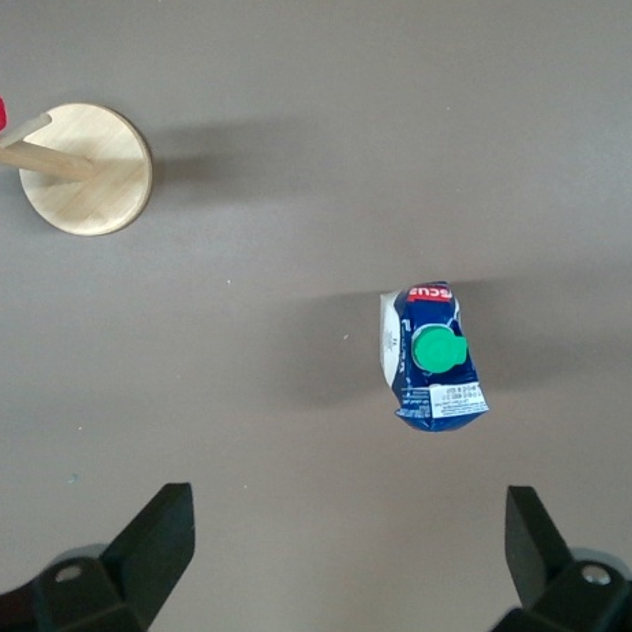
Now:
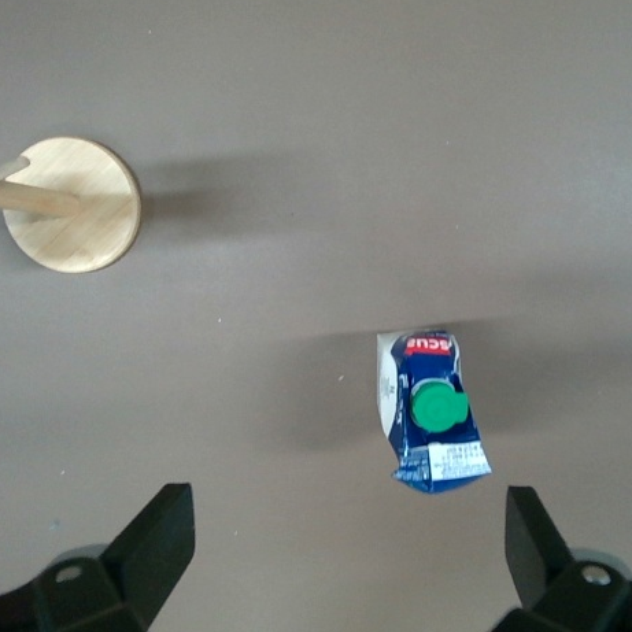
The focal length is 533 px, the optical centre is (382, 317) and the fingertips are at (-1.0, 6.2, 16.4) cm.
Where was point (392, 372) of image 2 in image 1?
[395, 323]
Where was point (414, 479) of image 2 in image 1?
[416, 416]
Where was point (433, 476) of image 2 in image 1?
[434, 414]
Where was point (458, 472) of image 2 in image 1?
[457, 410]
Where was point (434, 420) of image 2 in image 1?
[434, 362]
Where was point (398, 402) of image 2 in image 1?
[400, 350]
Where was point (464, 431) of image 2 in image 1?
[463, 372]
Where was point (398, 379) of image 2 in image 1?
[400, 326]
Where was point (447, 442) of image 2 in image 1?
[447, 383]
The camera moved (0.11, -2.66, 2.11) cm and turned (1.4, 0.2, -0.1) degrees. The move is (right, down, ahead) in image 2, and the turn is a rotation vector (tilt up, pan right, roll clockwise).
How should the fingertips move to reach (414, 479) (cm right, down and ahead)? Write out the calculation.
Same point in image 1: (416, 416)
Lens distortion: small
Corrected for the turn = (416, 416) rotated by (-1.4, -0.2, 0.1) degrees = (414, 430)
Shift in y = 430 − 479 = -49 px
Pixels from centre = 430 − 317 = 113 px
Depth = (focal length × move down − pixels from centre × move ahead) ÷ shift = (533 × (-2.66) − 113 × 2.11) ÷ (-49) = (-1417.78 − 238.43) ÷ (-49) = -1656.21 ÷ (-49) = 33.8 cm
Right of the camera = (x − centre x) × depth ÷ focal length = (414 − 382) × 33.8 ÷ 533 = 2.0 cm
Down from the camera = (y − centre y) × depth ÷ focal length = (479 − 317) × 33.8 ÷ 533 = 10.3 cm
Offset = (right, down, depth) − fingertips = (2.0, 10.3, 33.8) − (-1.0, 6.2, 16.4) = (3.0, 4.1, 17.4) cm
Between the fingers? no
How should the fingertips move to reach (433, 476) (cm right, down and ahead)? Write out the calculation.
Same point in image 1: (434, 414)
Lens distortion: small
Corrected for the turn = (434, 414) rotated by (-1.4, -0.2, 0.1) degrees = (432, 428)
Shift in y = 428 − 476 = -48 px
Pixels from centre = 428 − 317 = 111 px
Depth = (focal length × move down − pixels from centre × move ahead) ÷ shift = (533 × (-2.66) − 111 × 2.11) ÷ (-48) = (-1417.78 − 234.21) ÷ (-48) = -1651.99 ÷ (-48) = 34.4 cm
Right of the camera = (x − centre x) × depth ÷ focal length = (433 − 382) × 34.4 ÷ 533 = 3.3 cm
Down from the camera = (y − centre y) × depth ÷ focal length = (476 − 317) × 34.4 ÷ 533 = 10.3 cm
Offset = (right, down, depth) − fingertips = (3.3, 10.3, 34.4) − (-1.0, 6.2, 16.4) = (4.3, 4.1, 18.0) cm
Between the fingers? no
